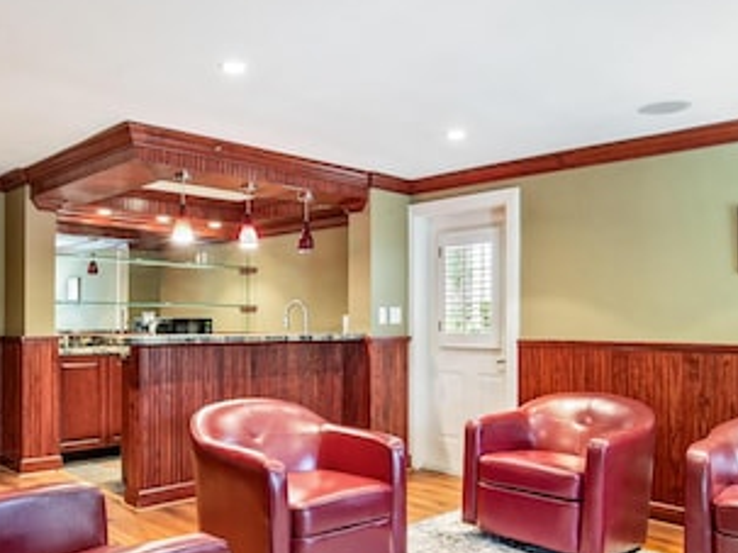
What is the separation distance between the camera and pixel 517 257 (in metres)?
5.26

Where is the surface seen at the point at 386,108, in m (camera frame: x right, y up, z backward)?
(0.05, 0.87, -3.98)

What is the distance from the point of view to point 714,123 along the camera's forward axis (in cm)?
447

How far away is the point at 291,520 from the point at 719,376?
2.82m

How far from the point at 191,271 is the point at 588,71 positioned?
17.7ft

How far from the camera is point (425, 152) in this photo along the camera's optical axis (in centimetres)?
497

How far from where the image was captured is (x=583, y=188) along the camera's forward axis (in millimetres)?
5010

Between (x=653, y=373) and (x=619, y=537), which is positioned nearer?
(x=619, y=537)

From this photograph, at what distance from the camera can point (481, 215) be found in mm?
5624

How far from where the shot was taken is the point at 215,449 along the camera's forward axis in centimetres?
294

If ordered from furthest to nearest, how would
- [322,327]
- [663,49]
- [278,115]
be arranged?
1. [322,327]
2. [278,115]
3. [663,49]

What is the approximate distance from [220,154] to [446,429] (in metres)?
2.78

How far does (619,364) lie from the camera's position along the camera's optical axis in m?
4.75

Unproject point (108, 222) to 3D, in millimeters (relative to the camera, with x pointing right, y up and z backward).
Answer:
(-2442, 497, -6364)

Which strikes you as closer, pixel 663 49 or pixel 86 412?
pixel 663 49

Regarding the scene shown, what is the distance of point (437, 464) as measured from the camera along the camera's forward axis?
568 centimetres

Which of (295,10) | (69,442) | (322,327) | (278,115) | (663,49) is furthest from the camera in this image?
(322,327)

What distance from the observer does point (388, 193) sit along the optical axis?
5704 millimetres

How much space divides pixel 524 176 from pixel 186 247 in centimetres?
406

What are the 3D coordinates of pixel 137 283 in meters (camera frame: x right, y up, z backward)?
(-2.93, -0.09, -8.56)

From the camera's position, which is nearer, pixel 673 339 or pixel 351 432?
pixel 351 432

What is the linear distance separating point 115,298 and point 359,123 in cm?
532

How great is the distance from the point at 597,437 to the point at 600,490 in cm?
41
